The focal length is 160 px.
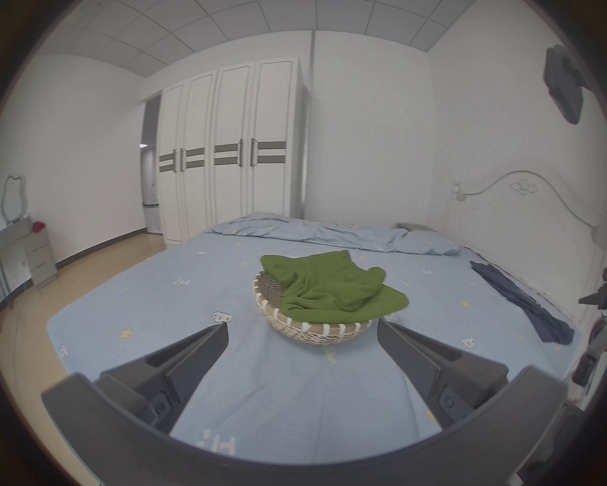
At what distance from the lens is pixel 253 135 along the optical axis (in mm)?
1215

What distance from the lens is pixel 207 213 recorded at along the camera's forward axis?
1.488m

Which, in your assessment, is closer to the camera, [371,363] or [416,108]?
[371,363]

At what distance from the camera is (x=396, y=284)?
1.719ft

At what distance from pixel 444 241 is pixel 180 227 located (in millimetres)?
2422

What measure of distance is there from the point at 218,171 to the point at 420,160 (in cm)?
218.2

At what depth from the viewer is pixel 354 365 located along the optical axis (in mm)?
247

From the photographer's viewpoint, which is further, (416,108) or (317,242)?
(416,108)

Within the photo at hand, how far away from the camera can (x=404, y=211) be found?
173.9cm

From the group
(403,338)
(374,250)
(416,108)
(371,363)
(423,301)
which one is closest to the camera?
(403,338)

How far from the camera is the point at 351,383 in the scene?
8.39 inches

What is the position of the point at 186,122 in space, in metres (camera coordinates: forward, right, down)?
(1.194, -1.181, -1.219)

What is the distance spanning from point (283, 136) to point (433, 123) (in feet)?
5.977

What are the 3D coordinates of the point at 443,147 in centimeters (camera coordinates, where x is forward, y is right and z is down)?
(132.5, 157.8, -108.4)

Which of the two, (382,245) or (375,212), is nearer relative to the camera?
(382,245)

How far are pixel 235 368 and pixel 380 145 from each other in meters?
2.102

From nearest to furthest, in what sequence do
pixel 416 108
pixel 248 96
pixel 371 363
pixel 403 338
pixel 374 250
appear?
pixel 403 338 → pixel 371 363 → pixel 374 250 → pixel 248 96 → pixel 416 108

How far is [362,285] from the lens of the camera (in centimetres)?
32.2

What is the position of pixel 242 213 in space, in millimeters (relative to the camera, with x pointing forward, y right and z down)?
(1455, -566, -278)

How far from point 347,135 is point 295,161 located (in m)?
0.729

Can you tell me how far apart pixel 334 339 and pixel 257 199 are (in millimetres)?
1351

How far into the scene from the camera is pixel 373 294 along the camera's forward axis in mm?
319

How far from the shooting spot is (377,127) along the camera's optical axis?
1494 mm
